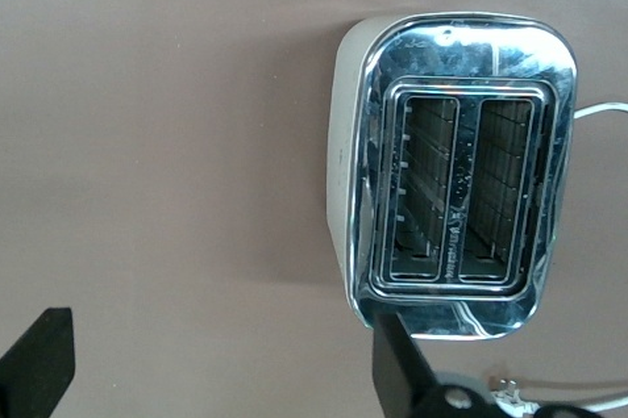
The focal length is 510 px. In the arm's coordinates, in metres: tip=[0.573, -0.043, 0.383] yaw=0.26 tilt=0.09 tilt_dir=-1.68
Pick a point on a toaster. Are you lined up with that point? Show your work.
Toaster: at (449, 176)
Where the gripper would land: (259, 120)
Error right in the image ≈ 0.141 m
Error up in the image ≈ -0.012 m
Image right, in the arm's axes = (cos(yaw), sin(yaw)) = (cos(0.26), sin(0.26)) = (0.966, 0.257)
Image up, in the arm's axes = (-sin(yaw), cos(yaw)) = (-0.257, 0.966)
Move = error right × image right + error up × image up = 0.141 × (0.966, 0.257) + (-0.012) × (-0.257, 0.966) = (0.139, 0.025) m
Goal = tip + move = (0.573, -0.043) + (0.139, 0.025) = (0.712, -0.018) m
Distance to move = √(0.139² + 0.025²) = 0.141 m
Lined up (within 0.02 m)? 0.141 ≥ 0.02, so no
